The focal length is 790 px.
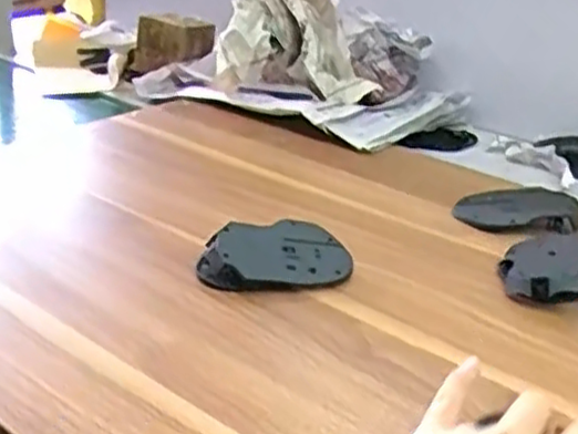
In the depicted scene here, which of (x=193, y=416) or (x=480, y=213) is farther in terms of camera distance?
(x=480, y=213)

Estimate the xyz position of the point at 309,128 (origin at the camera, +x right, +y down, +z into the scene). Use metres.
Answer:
(0.025, -0.109, 0.973)

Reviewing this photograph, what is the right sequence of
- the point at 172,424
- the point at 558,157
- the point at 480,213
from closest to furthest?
1. the point at 172,424
2. the point at 480,213
3. the point at 558,157

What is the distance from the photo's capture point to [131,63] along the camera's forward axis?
1280mm

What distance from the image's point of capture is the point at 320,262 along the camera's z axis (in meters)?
0.642

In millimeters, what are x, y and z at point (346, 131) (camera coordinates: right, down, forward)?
(68, -103, 945)

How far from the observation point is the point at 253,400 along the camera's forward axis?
1.650ft

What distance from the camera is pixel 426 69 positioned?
1.110 meters

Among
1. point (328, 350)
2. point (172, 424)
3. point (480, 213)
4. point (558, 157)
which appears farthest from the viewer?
point (558, 157)

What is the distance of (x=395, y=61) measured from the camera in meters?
1.090

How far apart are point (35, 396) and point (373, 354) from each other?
0.748ft

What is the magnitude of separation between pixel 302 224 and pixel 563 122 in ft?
1.910

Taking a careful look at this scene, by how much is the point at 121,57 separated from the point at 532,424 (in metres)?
0.989

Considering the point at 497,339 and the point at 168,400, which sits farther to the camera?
the point at 497,339

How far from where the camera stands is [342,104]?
3.321 feet

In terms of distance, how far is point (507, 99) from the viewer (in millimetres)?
1120

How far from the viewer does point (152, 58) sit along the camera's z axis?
125.1 centimetres

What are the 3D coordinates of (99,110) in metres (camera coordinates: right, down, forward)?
(-0.289, -0.162, 1.181)

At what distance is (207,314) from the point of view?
1.933ft

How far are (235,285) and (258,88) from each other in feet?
1.589

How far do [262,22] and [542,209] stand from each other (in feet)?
1.542

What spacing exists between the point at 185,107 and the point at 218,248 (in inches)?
16.48

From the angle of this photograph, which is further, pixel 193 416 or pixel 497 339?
pixel 497 339
